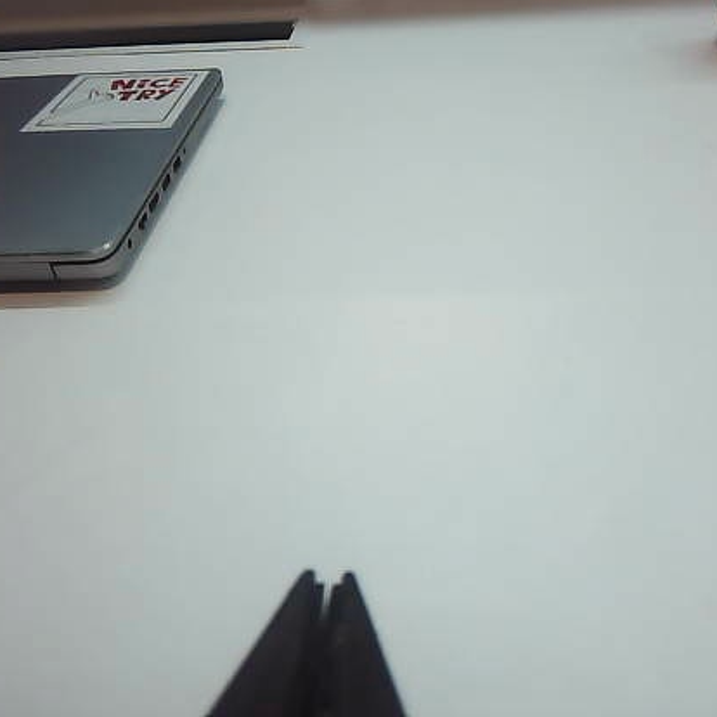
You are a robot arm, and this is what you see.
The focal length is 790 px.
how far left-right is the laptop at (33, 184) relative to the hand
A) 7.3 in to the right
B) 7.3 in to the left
B) 7.3 in to the left
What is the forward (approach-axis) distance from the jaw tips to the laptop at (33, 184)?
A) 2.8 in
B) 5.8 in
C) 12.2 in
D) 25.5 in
C) 12.2 in
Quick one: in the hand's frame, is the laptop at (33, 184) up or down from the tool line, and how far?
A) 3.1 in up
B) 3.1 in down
B) 3.1 in down
